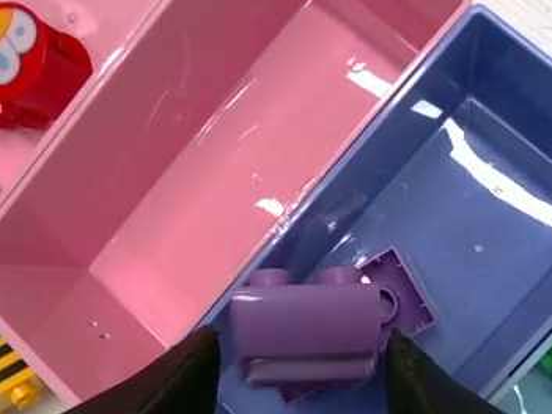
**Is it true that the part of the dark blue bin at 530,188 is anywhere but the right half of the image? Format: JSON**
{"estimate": "no"}

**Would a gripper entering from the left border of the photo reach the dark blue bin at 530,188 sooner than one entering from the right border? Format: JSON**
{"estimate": "no"}

